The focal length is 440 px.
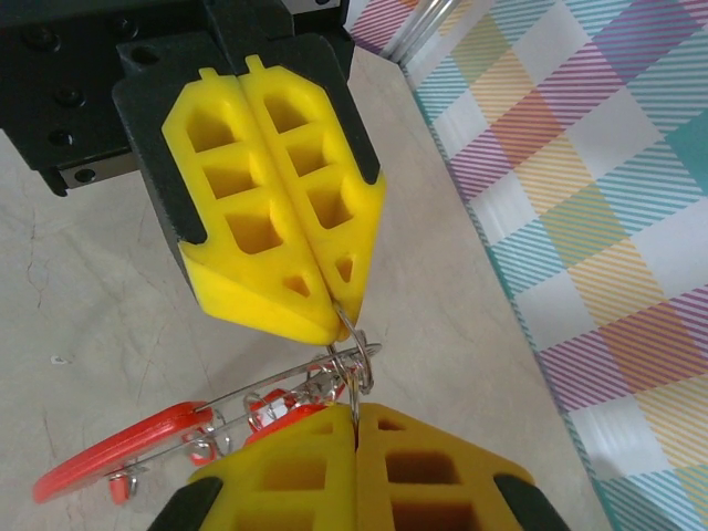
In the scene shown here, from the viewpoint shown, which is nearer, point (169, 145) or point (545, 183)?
point (169, 145)

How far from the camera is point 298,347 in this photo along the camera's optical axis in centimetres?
37.5

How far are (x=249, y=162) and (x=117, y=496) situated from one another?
0.248 meters

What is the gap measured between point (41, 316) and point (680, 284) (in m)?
0.624

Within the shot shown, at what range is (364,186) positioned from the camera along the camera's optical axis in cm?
10.3

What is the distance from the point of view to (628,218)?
544 mm

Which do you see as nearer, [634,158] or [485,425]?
[485,425]

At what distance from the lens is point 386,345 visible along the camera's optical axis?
438 millimetres

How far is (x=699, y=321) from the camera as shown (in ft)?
1.595

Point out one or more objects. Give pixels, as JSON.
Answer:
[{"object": "keyring", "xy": [364, 364]}, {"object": "keys", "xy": [112, 458]}]

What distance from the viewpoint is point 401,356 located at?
0.443 meters

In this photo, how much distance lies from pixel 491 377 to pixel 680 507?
254 millimetres

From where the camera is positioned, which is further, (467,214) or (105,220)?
(467,214)

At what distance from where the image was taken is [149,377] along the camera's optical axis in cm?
29.4

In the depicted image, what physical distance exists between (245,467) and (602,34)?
28.02 inches

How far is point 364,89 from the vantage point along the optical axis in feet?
2.239

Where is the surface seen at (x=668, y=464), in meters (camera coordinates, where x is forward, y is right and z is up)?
(0.502, 0.373, -0.230)

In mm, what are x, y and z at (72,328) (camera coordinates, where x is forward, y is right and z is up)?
(281, -180, -40)
